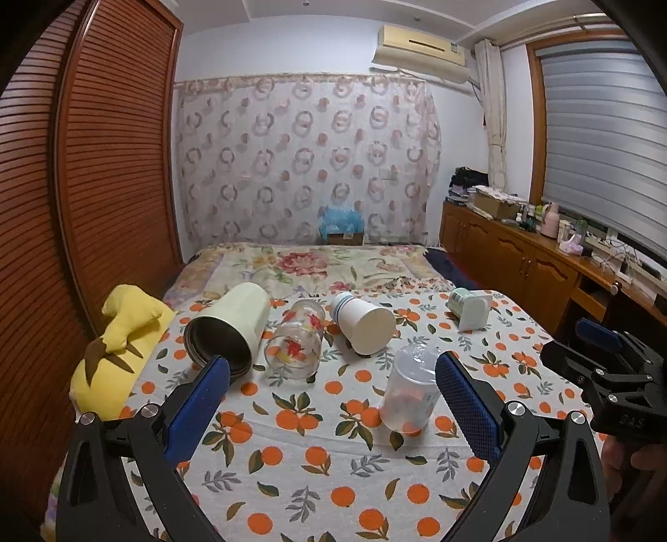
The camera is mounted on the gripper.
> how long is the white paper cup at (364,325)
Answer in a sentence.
The maximum extent of the white paper cup at (364,325) is roughly 93mm.
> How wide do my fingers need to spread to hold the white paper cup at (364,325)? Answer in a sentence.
The white paper cup at (364,325) is roughly 61mm across.
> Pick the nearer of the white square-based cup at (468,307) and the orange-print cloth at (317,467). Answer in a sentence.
Checking the white square-based cup at (468,307) against the orange-print cloth at (317,467), the one with less depth is the orange-print cloth.
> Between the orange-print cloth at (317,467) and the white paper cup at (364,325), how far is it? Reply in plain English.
Straight-line distance, the white paper cup at (364,325) to the orange-print cloth at (317,467): 180mm.
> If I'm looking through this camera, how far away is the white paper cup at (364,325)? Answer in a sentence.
The depth of the white paper cup at (364,325) is 319mm.
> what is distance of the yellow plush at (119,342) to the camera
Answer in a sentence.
The yellow plush at (119,342) appears at a camera distance of 390mm.
